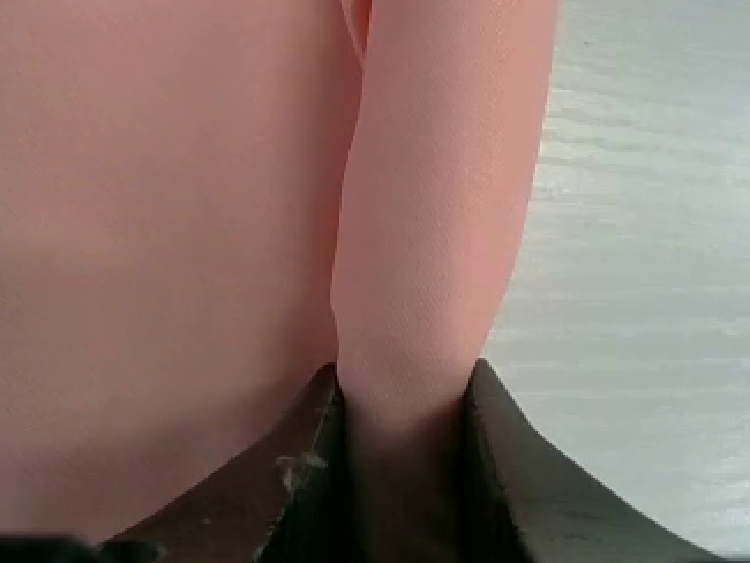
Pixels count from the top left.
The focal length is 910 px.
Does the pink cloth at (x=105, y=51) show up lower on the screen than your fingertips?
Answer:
no
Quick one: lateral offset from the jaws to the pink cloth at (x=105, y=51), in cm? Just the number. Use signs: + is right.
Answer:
-4.5
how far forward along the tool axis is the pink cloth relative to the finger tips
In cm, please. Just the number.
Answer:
3.4
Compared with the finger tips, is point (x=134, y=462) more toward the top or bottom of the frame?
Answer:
bottom
